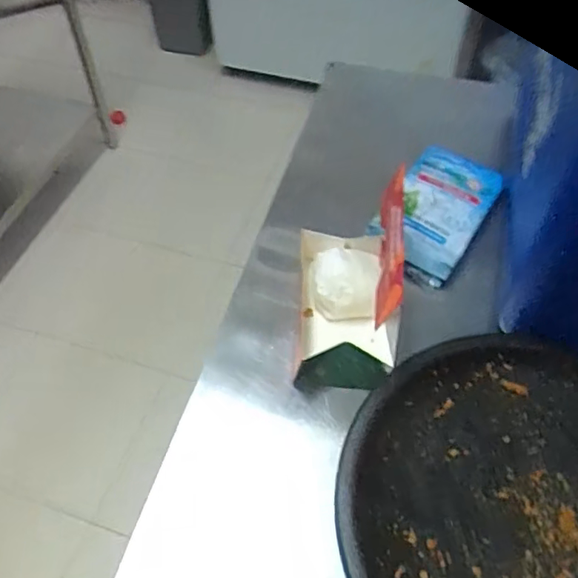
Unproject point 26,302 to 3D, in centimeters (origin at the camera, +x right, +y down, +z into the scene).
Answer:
(-74.5, 3.9, 161.0)

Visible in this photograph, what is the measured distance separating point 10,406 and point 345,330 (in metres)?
1.318

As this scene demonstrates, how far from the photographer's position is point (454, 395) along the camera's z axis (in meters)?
0.567

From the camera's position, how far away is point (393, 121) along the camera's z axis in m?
1.019

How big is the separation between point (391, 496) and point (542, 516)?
137 millimetres

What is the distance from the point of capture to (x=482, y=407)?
1.845 ft

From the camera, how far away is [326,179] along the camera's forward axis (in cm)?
106.4

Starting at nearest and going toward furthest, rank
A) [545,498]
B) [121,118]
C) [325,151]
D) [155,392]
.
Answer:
[545,498] → [325,151] → [155,392] → [121,118]

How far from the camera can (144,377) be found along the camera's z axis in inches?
61.81

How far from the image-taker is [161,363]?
1577mm

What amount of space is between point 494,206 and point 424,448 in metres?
0.346

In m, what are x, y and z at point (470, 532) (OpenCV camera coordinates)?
(0.159, 0.214, 0.500)

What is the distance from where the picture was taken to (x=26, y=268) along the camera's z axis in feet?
5.424

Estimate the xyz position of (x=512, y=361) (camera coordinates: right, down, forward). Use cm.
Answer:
(22.9, 7.4, 58.1)

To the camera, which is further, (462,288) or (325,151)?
(325,151)

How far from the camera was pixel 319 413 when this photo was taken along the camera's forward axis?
602 millimetres

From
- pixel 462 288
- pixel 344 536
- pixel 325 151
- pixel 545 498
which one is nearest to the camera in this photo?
pixel 344 536

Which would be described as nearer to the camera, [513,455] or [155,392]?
[513,455]

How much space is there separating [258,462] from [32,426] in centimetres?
121.9

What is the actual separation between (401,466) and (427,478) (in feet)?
0.087

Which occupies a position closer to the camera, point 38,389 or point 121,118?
point 38,389

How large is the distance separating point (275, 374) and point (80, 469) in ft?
3.816

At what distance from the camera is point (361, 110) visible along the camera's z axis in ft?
3.218
